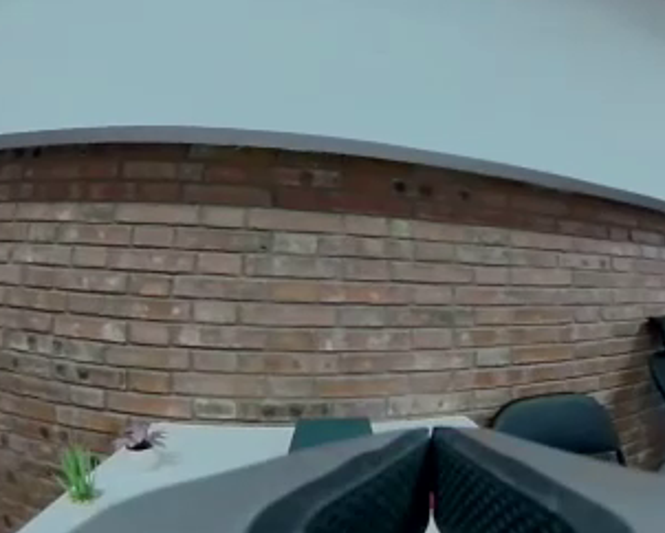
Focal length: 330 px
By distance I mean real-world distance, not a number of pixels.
So how far is pixel [150, 137] from pixel [461, 375]? -> approx. 97.7 centimeters
How far does pixel [600, 29] lie from the point of view of this shot? -> approx. 81.7 centimeters
What's the distance from my viewpoint to pixel [150, 137]? -> approx. 76.7 centimeters
How far into the scene is pixel [639, 254], counting from the camera? -> approx. 86.4 centimeters
